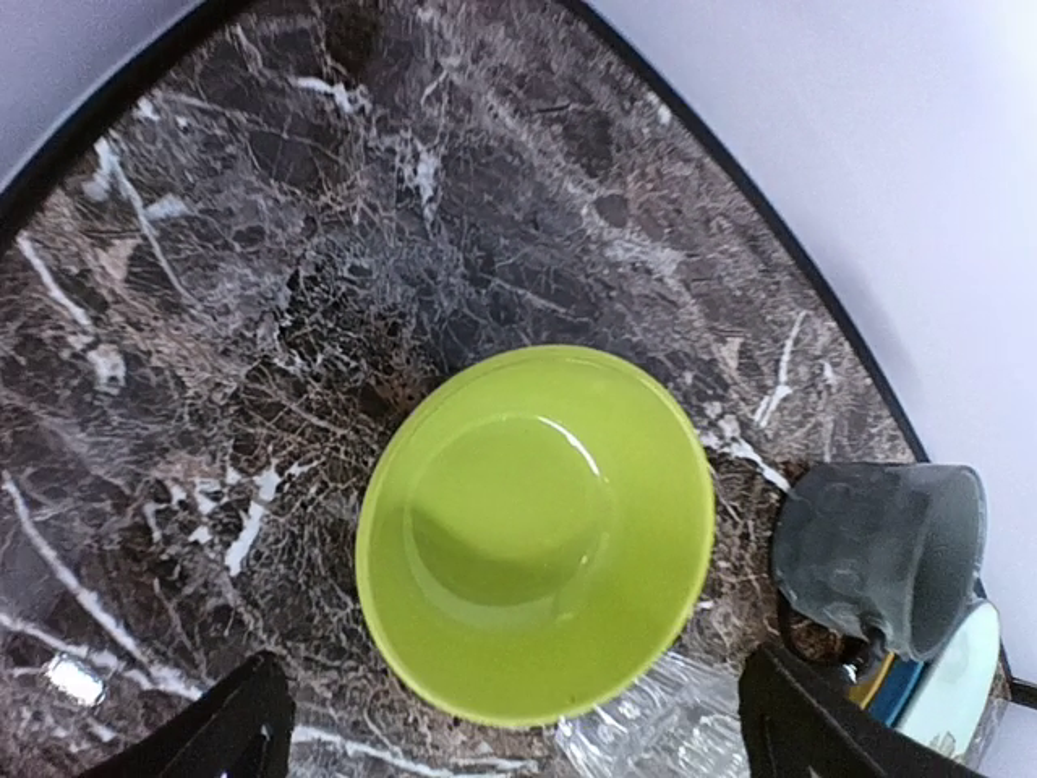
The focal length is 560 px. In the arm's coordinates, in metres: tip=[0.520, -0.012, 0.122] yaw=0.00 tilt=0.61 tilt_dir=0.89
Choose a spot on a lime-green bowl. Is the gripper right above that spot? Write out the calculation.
Lime-green bowl: at (535, 535)
Where the gripper would land: (412, 577)
Gap right in the picture: about 0.047 m
Gap up in the picture: about 0.008 m
Picture right, in the arm's axes = (cos(yaw), sin(yaw)) = (cos(0.00), sin(0.00)) = (1.000, 0.000)
Picture up, in the arm's axes = (-sin(yaw), cos(yaw)) = (0.000, 1.000)
Move = gap right * picture right + gap up * picture up = 0.047 * (1.000, 0.000) + 0.008 * (0.000, 1.000) = (0.047, 0.008) m
Target = tip + move = (0.520, -0.012) + (0.047, 0.008) = (0.567, -0.004) m
Length of the move = sqrt(0.047^2 + 0.008^2) = 0.048 m
Lined up (within 0.02 m)? 0.048 >= 0.02, so no
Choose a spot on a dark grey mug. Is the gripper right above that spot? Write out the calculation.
Dark grey mug: at (883, 551)
Where the gripper would land: (412, 577)
Gap right in the picture: about 0.177 m
Gap up in the picture: about -0.010 m (as if seen from straight overhead; perspective puts the point's pixel above the landing spot)
Picture right, in the arm's axes = (cos(yaw), sin(yaw)) = (cos(0.00), sin(0.00)) = (1.000, 0.000)
Picture up, in the arm's axes = (-sin(yaw), cos(yaw)) = (0.000, 1.000)
Move = gap right * picture right + gap up * picture up = 0.177 * (1.000, 0.000) + (-0.010) * (0.000, 1.000) = (0.177, -0.010) m
Target = tip + move = (0.520, -0.012) + (0.177, -0.010) = (0.697, -0.022) m
Length of the move = sqrt(0.177^2 + (-0.010)^2) = 0.177 m
Lined up (within 0.02 m)? 0.177 >= 0.02, so no
